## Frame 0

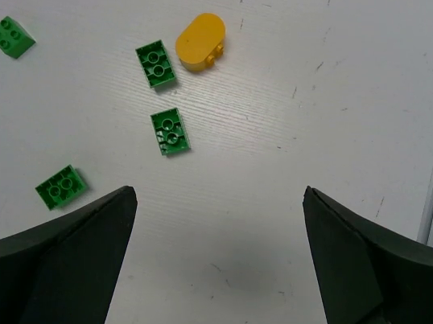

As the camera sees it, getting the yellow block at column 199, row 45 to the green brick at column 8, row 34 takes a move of 21.9 centimetres to the left, 1.7 centimetres up and 0.8 centimetres forward.
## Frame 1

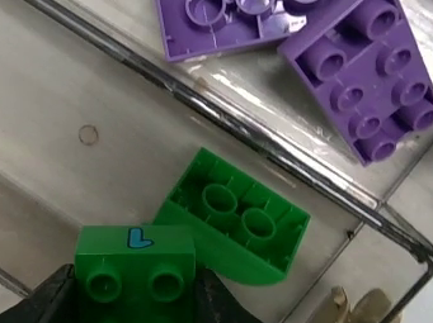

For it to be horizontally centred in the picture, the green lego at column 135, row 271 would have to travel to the right.
